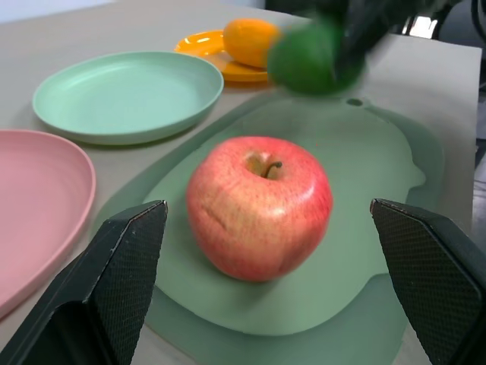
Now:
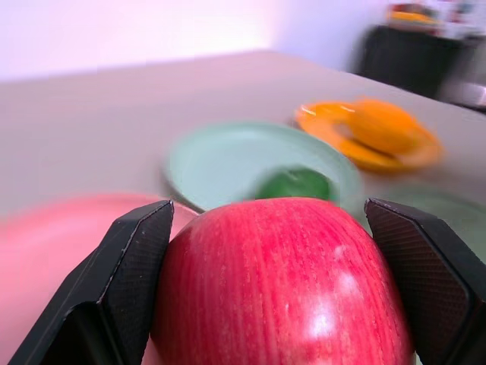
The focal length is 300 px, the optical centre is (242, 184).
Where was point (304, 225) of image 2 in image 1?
moved
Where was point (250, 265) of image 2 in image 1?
moved
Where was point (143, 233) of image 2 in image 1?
on the gripper
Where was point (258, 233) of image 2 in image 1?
moved
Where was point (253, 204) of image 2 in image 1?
moved
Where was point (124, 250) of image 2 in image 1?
on the gripper
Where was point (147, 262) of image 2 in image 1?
on the gripper
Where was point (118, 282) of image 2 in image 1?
on the gripper
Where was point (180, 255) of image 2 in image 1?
on the gripper
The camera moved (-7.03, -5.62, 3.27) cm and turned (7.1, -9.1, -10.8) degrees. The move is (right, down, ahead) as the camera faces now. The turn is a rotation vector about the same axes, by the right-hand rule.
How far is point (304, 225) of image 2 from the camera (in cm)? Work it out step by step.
Match in image 1: it moved, so can't triangulate
Depth by eye ≈ 7.8 cm
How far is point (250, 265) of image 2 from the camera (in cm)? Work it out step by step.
Match in image 1: it moved, so can't triangulate
Depth by eye ≈ 6.8 cm
